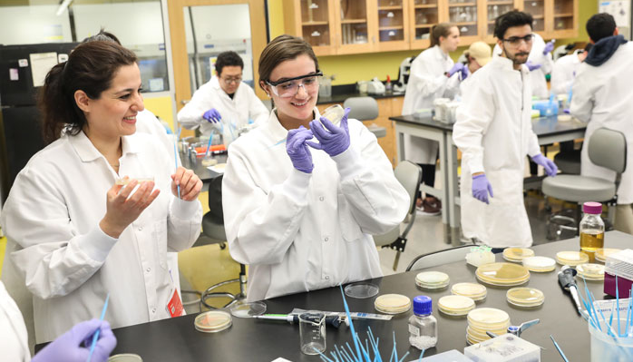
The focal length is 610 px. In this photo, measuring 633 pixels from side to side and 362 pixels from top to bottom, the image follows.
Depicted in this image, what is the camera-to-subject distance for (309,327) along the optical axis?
148 centimetres

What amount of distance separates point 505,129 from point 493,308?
2.26 m

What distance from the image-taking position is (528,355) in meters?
1.23

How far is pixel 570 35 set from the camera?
27.2 ft

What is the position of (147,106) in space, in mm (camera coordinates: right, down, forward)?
(-1912, -840, 6819)

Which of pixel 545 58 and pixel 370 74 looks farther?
pixel 370 74

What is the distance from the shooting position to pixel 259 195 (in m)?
1.92

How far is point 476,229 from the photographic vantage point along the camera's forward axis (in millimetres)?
4007

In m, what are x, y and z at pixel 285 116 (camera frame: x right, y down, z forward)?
(-0.11, -0.22, 2.04)

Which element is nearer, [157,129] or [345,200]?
[345,200]

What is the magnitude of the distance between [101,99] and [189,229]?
1.62 feet

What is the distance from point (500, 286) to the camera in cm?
180

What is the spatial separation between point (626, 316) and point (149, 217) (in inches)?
53.0

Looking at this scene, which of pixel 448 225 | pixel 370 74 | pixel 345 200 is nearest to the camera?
pixel 345 200

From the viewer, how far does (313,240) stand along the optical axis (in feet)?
6.32

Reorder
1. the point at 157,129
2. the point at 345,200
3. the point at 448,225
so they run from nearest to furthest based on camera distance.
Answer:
the point at 345,200 → the point at 157,129 → the point at 448,225

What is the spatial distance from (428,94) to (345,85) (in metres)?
1.95

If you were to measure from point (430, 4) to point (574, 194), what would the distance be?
4181 millimetres

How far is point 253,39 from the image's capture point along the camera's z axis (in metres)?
7.11

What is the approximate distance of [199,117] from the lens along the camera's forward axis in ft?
15.7

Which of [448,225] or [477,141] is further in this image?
[448,225]

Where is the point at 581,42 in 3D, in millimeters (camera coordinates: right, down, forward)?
(3498, -1831, 8121)

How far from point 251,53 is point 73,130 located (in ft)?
17.7
